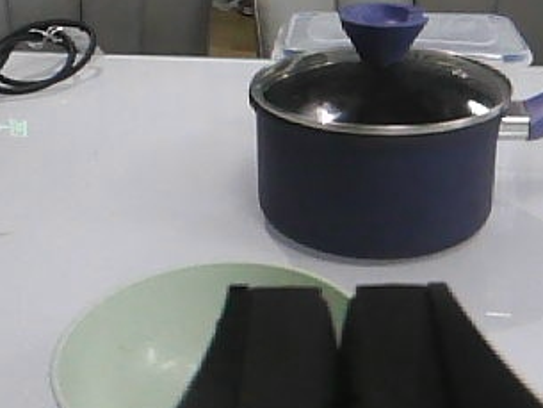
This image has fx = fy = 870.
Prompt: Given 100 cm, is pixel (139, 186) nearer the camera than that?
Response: yes

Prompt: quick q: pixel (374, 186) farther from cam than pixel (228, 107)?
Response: no

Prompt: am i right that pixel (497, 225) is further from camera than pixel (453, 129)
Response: yes

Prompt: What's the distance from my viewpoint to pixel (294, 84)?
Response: The depth is 57.3 cm.

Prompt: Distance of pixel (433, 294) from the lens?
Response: Pixel (433, 294) sits about 11.1 cm away.

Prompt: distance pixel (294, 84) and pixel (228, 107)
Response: About 24.2 cm, straight-line.

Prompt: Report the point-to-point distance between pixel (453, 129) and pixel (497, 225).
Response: About 11.4 cm apart.

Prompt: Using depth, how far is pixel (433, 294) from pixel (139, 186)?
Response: Straight line: 56.0 cm.

